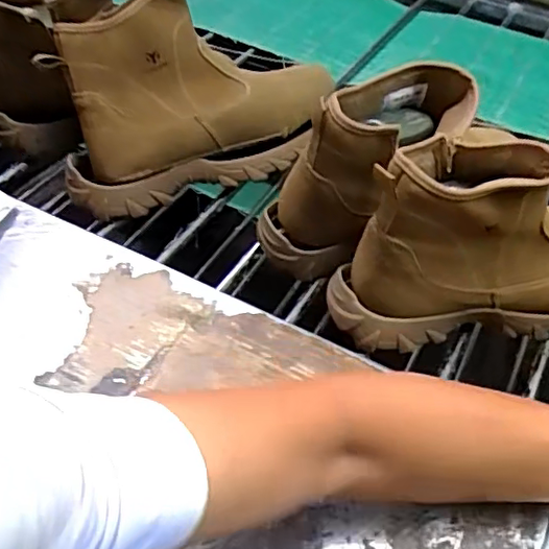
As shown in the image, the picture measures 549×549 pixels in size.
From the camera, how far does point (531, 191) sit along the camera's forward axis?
469mm

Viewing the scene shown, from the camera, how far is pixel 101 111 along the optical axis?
23.42 inches

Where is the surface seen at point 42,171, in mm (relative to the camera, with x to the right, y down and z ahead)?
(-245, -108, 679)

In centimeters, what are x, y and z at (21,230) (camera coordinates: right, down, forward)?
(-22.3, -3.9, 56.8)

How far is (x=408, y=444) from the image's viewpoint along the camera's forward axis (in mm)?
358

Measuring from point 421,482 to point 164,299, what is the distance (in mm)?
260

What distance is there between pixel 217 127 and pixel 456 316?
0.310 metres

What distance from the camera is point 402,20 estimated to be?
1039 mm

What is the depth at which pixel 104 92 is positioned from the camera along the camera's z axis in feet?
1.940

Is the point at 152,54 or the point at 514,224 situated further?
the point at 152,54

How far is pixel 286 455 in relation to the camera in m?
0.304

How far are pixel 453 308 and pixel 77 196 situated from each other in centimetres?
36.8

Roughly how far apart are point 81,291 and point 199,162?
0.186 metres

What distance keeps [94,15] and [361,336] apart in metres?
0.408

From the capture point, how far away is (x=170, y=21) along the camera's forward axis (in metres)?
0.599

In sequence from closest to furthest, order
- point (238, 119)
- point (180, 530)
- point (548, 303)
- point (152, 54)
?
point (180, 530), point (548, 303), point (152, 54), point (238, 119)

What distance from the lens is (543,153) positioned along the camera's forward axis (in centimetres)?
44.9

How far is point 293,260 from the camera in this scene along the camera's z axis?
57.8 cm

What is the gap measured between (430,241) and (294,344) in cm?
13.2

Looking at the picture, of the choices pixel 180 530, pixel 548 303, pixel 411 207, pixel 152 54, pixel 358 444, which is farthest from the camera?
pixel 152 54

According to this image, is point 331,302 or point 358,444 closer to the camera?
point 358,444

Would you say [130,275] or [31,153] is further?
[31,153]

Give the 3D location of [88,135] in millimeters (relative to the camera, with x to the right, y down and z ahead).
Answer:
(-176, -132, 608)
